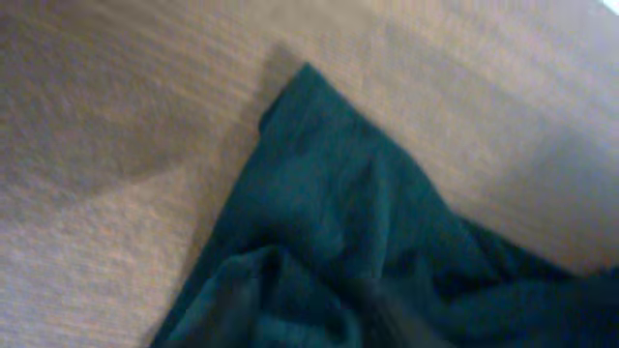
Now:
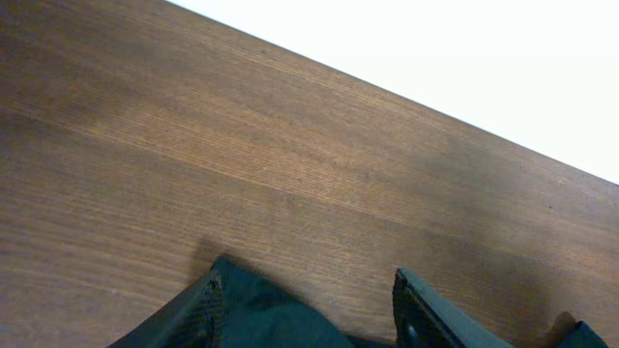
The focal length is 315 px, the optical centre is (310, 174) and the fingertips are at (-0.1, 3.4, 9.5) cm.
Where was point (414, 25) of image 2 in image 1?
out of view
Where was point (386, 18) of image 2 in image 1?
out of view
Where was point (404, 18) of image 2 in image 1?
out of view
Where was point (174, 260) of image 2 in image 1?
[242, 63]
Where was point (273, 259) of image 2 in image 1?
[363, 98]
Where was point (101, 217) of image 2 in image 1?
out of view
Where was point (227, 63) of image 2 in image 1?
out of view
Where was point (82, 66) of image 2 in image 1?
out of view
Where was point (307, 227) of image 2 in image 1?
[406, 67]
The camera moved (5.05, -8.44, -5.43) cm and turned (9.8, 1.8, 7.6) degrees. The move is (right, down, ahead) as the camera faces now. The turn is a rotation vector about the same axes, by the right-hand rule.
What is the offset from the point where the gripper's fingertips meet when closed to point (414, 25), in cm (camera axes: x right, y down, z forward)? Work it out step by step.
Same point in image 1: out of view, so can't triangulate
Depth by eye ≈ 28.2 cm
Right of the camera ≈ 9.4 cm
Down from the camera ≈ -13.5 cm
Offset = (right, down, depth) - fingertips = (9.4, -13.5, 28.2) - (-0.1, 3.4, 9.5) = (9.5, -16.9, 18.7) cm
Between the fingers? no
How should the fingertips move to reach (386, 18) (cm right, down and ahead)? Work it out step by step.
Same point in image 1: out of view, so can't triangulate
Depth by eye ≈ 28.0 cm
Right of the camera = (x - centre x) × depth / focal length = (386 - 310) × 28.0 / 315 = 6.8 cm
Down from the camera = (y - centre y) × depth / focal length = (18 - 174) × 28.0 / 315 = -13.9 cm
Offset = (right, down, depth) - fingertips = (6.8, -13.9, 28.0) - (-0.1, 3.4, 9.5) = (6.9, -17.3, 18.5) cm
Between the fingers? no
